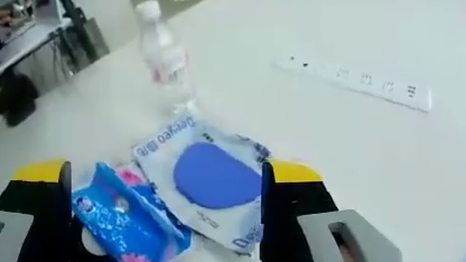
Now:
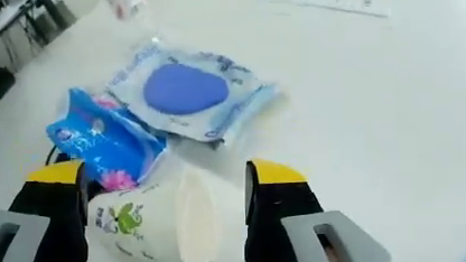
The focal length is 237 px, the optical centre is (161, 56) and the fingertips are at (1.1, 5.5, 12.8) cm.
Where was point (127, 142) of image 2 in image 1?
[151, 228]
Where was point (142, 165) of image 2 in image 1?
[164, 251]
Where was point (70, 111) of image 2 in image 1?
[93, 182]
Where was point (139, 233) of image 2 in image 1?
out of view
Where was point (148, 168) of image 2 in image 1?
[170, 258]
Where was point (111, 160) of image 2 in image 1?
[133, 244]
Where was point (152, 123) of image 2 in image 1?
[179, 216]
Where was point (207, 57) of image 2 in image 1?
[243, 141]
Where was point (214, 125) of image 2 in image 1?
[243, 233]
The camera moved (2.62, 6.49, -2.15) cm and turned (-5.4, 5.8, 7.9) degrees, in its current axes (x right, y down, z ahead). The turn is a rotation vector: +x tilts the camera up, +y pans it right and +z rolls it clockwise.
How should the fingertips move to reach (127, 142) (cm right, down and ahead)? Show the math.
In image 1: (151, 228)
Lens distortion: too large to triangulate
Depth ≈ 22.3 cm
Right of the camera ≈ -3.4 cm
Down from the camera ≈ 8.6 cm
From the fingertips = (right, down, depth) - fingertips = (-3.4, 8.6, 22.3) - (1.1, 5.5, 12.8) = (-4.5, 3.1, 9.5) cm
Is that point where the fingertips would close? no
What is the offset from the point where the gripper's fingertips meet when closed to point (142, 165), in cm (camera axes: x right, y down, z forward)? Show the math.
In image 1: (164, 251)
Lens distortion: too large to triangulate
Depth ≈ 20.4 cm
Right of the camera ≈ -1.7 cm
Down from the camera ≈ 10.1 cm
From the fingertips = (right, down, depth) - fingertips = (-1.7, 10.1, 20.4) - (1.1, 5.5, 12.8) = (-2.8, 4.6, 7.6) cm
Is that point where the fingertips would close? no
